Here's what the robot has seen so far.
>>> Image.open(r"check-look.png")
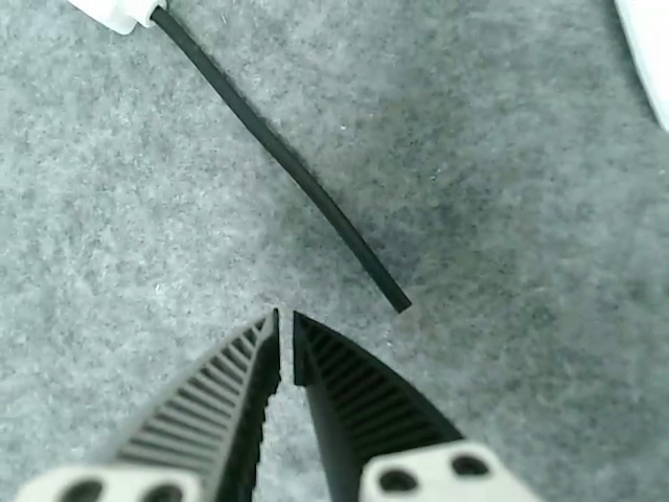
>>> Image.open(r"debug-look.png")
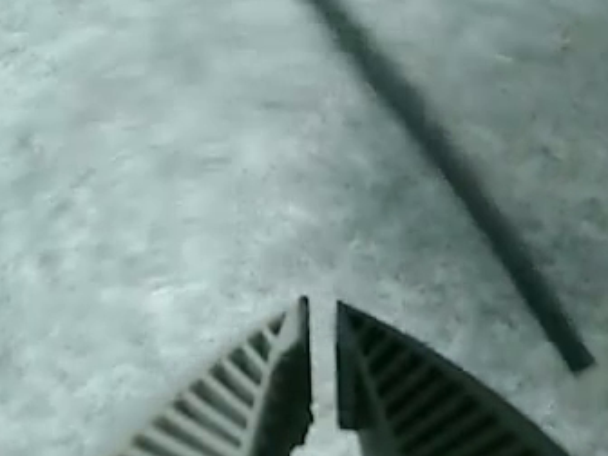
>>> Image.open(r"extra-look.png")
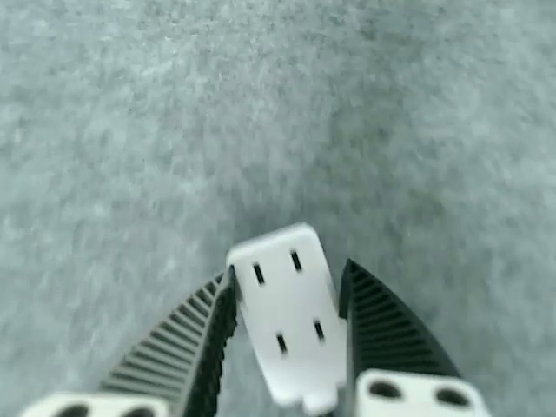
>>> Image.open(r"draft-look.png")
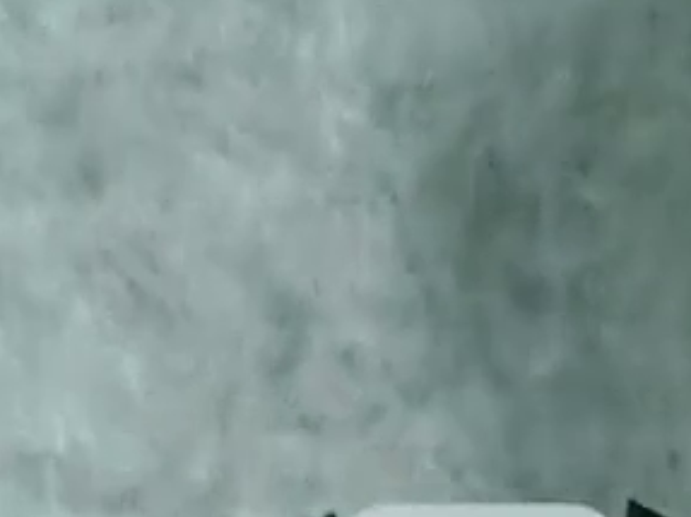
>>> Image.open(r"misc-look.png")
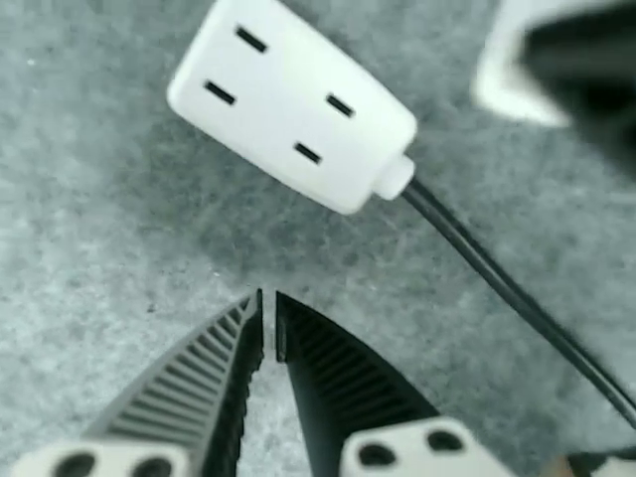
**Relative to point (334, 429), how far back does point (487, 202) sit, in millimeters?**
32 millimetres

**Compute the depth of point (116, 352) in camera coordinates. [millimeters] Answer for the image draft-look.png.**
149 millimetres

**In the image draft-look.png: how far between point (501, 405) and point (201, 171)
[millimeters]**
54 millimetres

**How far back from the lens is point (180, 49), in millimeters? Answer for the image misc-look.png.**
98 millimetres

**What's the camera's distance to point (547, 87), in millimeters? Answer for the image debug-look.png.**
130 millimetres

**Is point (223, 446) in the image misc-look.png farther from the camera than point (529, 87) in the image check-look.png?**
No

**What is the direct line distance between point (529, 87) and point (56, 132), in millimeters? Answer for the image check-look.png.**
136 millimetres

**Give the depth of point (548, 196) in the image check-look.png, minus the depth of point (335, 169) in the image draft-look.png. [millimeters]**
-22 millimetres

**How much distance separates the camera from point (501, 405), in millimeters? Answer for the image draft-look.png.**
156 millimetres

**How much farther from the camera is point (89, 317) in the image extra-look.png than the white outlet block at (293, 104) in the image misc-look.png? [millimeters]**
63 millimetres

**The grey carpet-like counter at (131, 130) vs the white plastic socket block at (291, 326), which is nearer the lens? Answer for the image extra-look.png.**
The white plastic socket block

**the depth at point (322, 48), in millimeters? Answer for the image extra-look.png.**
153 millimetres

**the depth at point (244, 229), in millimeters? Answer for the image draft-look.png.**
142 millimetres

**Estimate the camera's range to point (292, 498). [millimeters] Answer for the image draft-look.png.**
154 millimetres

